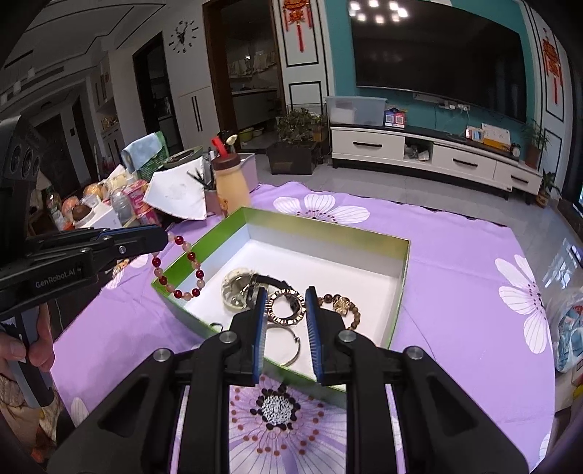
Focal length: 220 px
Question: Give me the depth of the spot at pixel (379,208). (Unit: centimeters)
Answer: 46.8 centimeters

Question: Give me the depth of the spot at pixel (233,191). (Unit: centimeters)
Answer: 44.6 centimeters

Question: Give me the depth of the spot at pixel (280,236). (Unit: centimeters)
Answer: 37.4 centimeters

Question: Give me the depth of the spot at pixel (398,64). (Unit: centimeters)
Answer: 126.0 centimeters

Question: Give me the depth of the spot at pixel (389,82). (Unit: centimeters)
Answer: 140.0 centimeters

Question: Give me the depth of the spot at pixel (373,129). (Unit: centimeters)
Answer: 148.8 centimeters

